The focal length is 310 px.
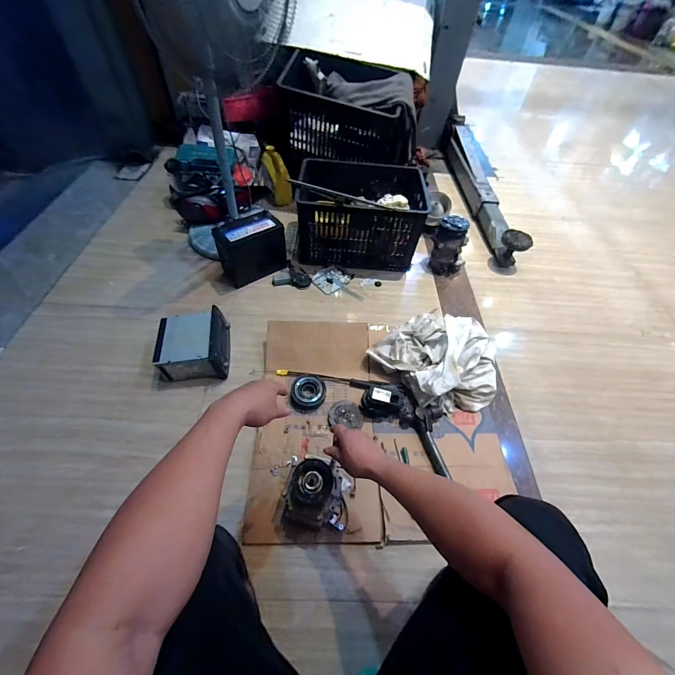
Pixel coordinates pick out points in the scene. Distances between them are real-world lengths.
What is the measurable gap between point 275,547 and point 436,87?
2.430m

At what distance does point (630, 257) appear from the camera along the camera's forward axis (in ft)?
5.122

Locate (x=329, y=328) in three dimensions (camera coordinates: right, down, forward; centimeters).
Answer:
(-2.6, -3.0, 107.0)

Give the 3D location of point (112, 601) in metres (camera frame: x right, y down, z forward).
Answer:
(-0.169, 0.198, 0.236)

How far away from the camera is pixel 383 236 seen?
1250 millimetres

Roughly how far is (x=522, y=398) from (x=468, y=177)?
1.313 metres

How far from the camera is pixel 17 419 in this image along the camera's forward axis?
0.832 meters

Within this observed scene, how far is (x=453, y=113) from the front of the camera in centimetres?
199.0

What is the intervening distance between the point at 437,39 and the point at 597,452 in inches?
84.82

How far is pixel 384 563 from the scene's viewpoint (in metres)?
0.725

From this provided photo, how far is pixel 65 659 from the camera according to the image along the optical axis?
0.677ft

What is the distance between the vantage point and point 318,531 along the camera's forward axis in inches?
29.16

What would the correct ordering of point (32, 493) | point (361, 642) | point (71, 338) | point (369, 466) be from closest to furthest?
1. point (369, 466)
2. point (361, 642)
3. point (32, 493)
4. point (71, 338)

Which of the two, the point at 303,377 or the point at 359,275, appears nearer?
the point at 303,377

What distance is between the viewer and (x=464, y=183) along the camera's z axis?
1784 mm

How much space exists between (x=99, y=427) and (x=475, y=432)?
1.070 metres

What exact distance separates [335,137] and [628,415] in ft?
5.086

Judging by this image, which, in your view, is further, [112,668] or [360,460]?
[360,460]

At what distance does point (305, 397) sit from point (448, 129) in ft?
6.765

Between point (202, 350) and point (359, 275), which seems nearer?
point (202, 350)

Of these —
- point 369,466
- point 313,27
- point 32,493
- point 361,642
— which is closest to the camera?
point 369,466

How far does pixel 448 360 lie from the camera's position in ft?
3.145

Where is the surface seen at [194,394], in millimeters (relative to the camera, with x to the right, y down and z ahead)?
(-435, 175, 960)
